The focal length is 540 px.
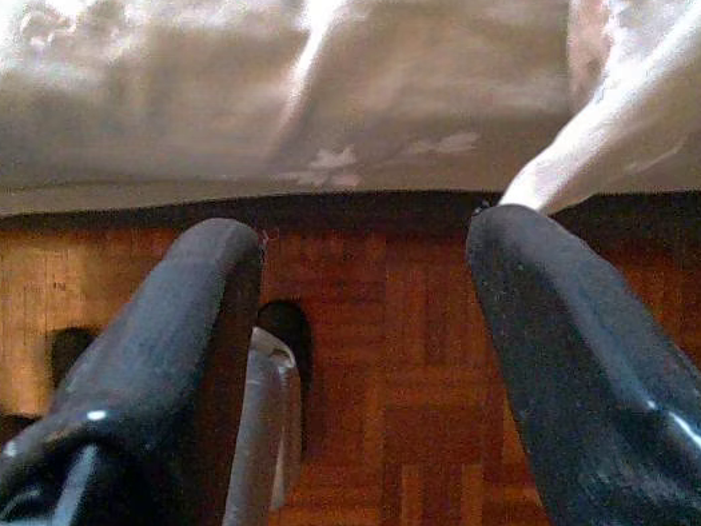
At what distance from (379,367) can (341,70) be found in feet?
1.652

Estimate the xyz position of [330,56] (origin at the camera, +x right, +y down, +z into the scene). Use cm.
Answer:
(-0.9, -9.4, 24.6)

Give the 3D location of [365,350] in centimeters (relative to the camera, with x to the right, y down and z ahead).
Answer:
(1.8, 11.4, 69.6)

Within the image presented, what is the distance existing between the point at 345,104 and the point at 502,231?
19.4cm

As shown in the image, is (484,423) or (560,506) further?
(484,423)

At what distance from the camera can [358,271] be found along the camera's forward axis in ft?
2.272

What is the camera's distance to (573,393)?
63 mm

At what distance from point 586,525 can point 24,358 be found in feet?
2.498

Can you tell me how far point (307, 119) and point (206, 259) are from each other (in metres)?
0.211

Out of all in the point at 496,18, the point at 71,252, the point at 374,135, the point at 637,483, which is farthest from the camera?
the point at 71,252

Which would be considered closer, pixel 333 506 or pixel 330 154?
pixel 330 154

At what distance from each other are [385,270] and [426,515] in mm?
336

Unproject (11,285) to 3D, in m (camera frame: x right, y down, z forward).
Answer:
(-0.423, 0.028, 0.674)

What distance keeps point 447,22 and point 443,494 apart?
63.4 centimetres

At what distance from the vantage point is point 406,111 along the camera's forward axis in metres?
0.270

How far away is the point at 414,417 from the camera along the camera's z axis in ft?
2.305

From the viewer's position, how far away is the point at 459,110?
0.267 meters

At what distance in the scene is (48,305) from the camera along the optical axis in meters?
0.676

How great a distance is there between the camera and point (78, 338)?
67.5cm

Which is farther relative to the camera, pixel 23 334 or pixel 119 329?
pixel 23 334

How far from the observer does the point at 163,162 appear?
1.003 feet

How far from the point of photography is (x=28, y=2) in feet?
0.757

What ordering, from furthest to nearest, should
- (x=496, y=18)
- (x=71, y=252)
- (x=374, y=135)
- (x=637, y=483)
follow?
1. (x=71, y=252)
2. (x=374, y=135)
3. (x=496, y=18)
4. (x=637, y=483)
